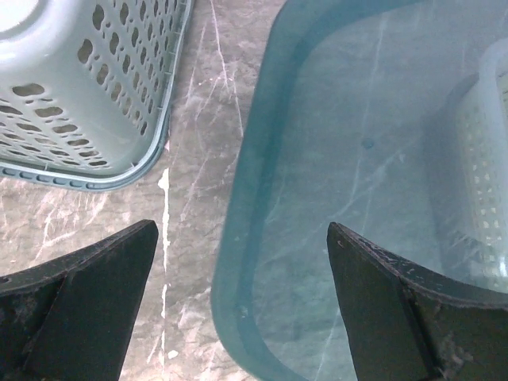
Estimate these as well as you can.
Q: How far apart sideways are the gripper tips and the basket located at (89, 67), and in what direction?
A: 0.096 metres left
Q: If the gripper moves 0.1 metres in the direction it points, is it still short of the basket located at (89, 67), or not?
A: no
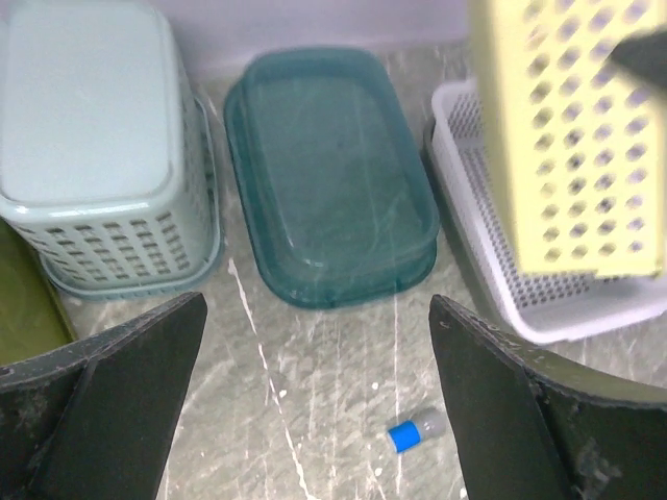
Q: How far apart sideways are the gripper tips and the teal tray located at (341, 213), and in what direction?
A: 0.007 metres right
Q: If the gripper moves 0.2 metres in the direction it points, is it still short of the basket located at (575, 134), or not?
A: no
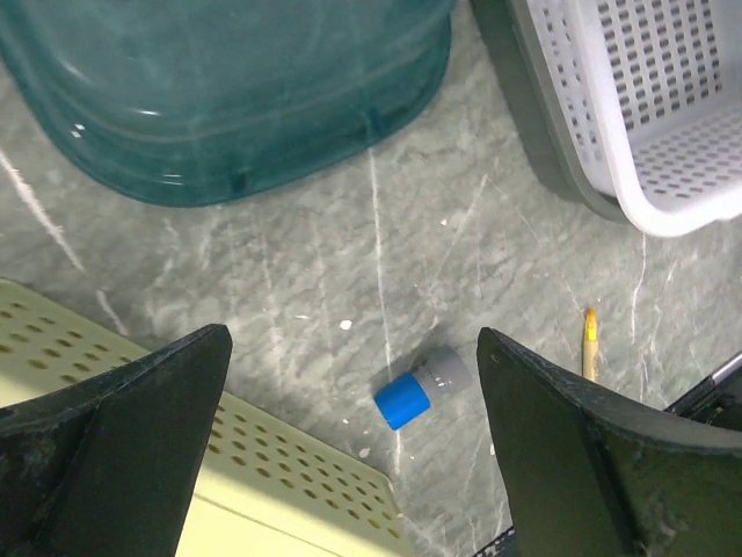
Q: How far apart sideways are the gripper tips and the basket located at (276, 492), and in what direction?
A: 0.048 metres left
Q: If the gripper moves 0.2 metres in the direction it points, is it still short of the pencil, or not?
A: no
